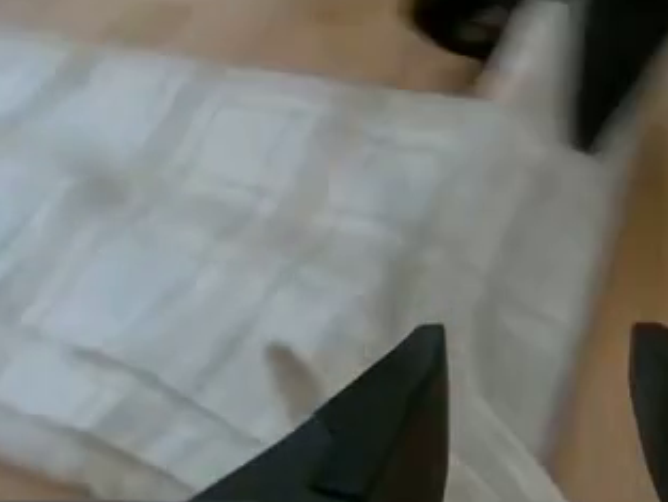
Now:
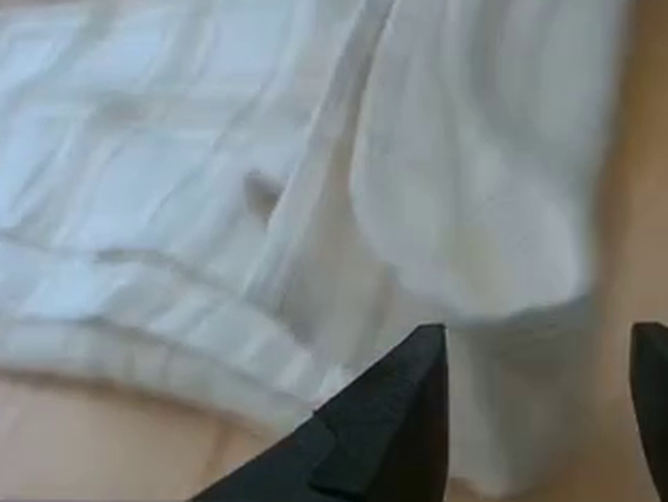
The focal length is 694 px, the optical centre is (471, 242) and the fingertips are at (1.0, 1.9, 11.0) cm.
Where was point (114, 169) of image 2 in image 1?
[97, 258]
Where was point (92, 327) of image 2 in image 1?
[78, 439]
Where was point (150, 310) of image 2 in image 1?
[142, 435]
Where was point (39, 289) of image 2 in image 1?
[7, 373]
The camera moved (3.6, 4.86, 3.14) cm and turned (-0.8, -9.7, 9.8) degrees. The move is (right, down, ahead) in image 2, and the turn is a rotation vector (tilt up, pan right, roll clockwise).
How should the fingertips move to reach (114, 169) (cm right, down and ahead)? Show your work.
In image 1: (97, 258)
Lens distortion: small
With the camera's turn undone = (97, 258) rotated by (0.8, 9.7, -9.8) degrees = (243, 297)
Parallax in x = 243 - 114 = 129 px
Pixels from centre = 243 - 471 = -228 px
Depth = (focal length × move right - pixels from centre × move ahead) / parallax = (694 × 3.6 - (-228) × 3.14) / 129 = (2498.4 - (-715.92)) / 129 = 3214.32 / 129 = 24.9 cm
Right of the camera = (x - centre x) × depth / focal length = (114 - 471) × 24.9 / 694 = -12.8 cm
Down from the camera = (y - centre y) × depth / focal length = (169 - 242) × 24.9 / 694 = -2.6 cm
From the fingertips = (right, down, depth) - fingertips = (-12.8, -2.6, 24.9) - (1.0, 1.9, 11.0) = (-13.8, -4.5, 13.9) cm
If I closed now, would that point be between the fingertips? no
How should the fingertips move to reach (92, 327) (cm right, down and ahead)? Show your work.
In image 1: (78, 439)
Lens distortion: small
With the camera's turn undone = (78, 439) rotated by (0.8, 9.7, -9.8) degrees = (256, 465)
Parallax in x = 256 - 92 = 164 px
Pixels from centre = 256 - 471 = -215 px
Depth = (focal length × move right - pixels from centre × move ahead) / parallax = (694 × 3.6 - (-215) × 3.14) / 164 = (2498.4 - (-675.1)) / 164 = 3173.5 / 164 = 19.4 cm
Right of the camera = (x - centre x) × depth / focal length = (92 - 471) × 19.4 / 694 = -10.6 cm
Down from the camera = (y - centre y) × depth / focal length = (327 - 242) × 19.4 / 694 = 2.4 cm
From the fingertips = (right, down, depth) - fingertips = (-10.6, 2.4, 19.4) - (1.0, 1.9, 11.0) = (-11.6, 0.5, 8.4) cm
If I closed now, would that point be between the fingertips? no
